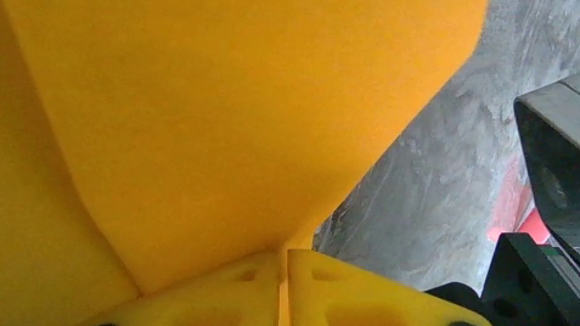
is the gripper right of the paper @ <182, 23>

yes

